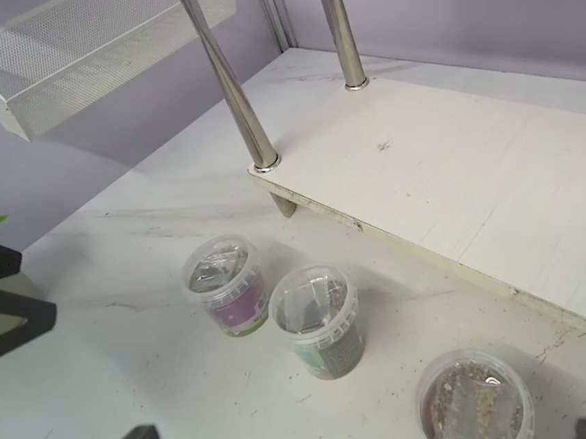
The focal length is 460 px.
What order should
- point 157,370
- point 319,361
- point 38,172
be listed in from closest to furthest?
point 319,361, point 157,370, point 38,172

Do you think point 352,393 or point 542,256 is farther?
point 352,393

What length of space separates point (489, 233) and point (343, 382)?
0.523 ft

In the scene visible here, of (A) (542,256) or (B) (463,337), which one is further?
(B) (463,337)

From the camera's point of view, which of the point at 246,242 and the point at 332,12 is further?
the point at 332,12

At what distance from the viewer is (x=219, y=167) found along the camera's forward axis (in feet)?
2.20

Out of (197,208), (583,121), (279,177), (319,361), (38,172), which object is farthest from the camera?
(38,172)

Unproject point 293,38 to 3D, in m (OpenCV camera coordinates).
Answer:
(0.005, -0.340, 0.921)

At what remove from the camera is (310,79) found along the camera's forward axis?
769 millimetres

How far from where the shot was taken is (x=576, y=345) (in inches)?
12.70

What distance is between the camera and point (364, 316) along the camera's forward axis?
0.41m

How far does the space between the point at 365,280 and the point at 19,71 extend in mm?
519

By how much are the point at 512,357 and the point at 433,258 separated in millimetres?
90

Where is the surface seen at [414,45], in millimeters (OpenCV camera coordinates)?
(200, -267, 720)

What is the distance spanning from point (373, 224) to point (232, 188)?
10.94 inches

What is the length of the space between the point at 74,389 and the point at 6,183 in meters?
0.34

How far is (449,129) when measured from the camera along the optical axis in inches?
17.39

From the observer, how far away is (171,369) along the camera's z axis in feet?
1.49

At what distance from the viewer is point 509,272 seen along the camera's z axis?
0.31 m

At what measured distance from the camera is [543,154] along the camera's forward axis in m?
0.37

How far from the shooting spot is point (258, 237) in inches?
21.10

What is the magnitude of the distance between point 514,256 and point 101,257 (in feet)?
1.61

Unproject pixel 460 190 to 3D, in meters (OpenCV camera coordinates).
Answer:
(0.145, -0.024, 0.381)
